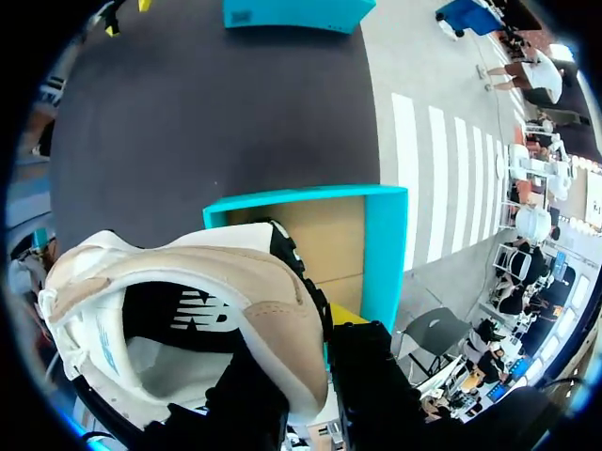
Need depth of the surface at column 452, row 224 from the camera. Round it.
About 169 centimeters
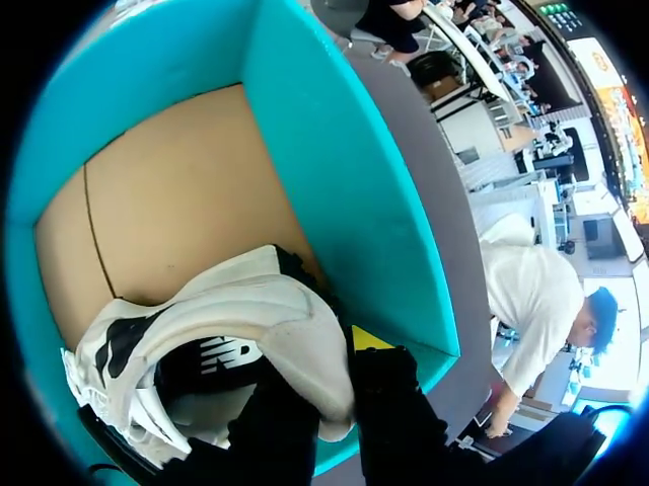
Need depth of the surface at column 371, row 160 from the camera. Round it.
About 9 centimeters
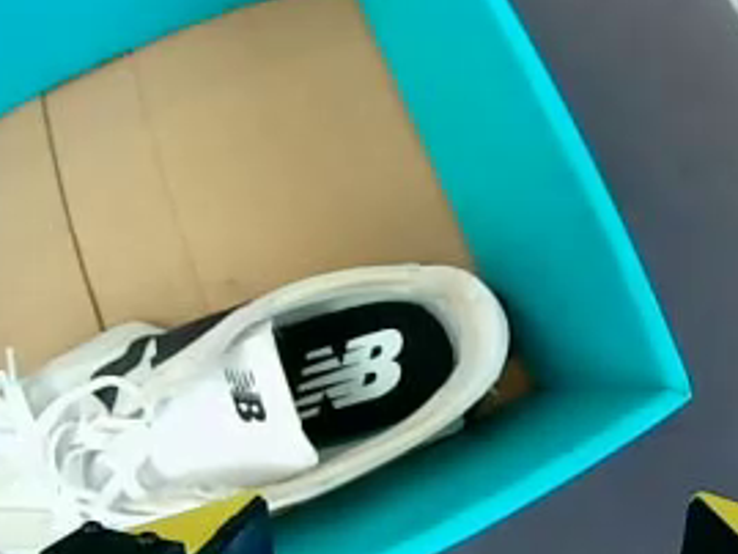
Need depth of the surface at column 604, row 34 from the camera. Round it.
About 37 centimeters
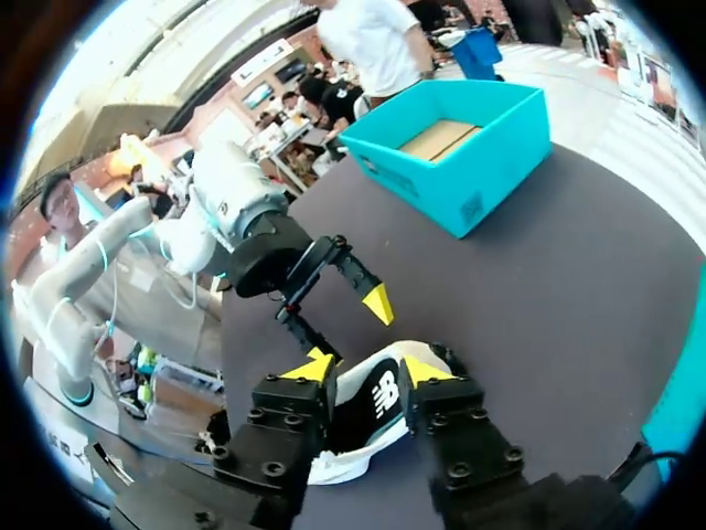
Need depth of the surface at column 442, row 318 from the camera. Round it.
About 30 centimeters
